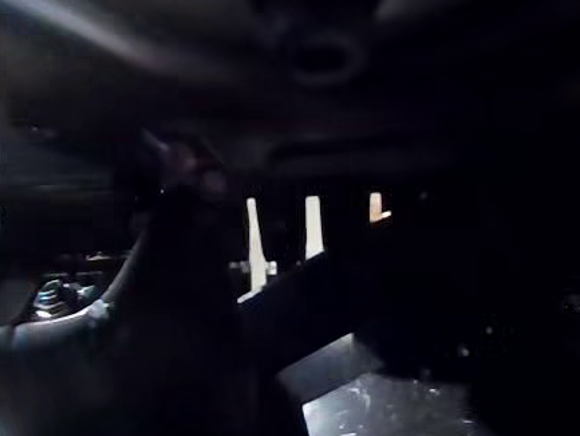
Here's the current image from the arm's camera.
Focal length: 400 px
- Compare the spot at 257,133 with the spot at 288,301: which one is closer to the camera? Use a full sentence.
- Comparing the spot at 257,133 and the spot at 288,301, the smaller distance from the camera belongs to the spot at 257,133.
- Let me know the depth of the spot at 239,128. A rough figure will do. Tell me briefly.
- The spot at 239,128 is at a depth of 63 mm.
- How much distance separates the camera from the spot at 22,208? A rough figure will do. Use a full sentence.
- The photo places the spot at 22,208 at a depth of 62 mm.
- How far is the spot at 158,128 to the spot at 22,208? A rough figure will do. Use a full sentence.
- The estimated distance from the spot at 22,208 to the spot at 158,128 is 25 mm.
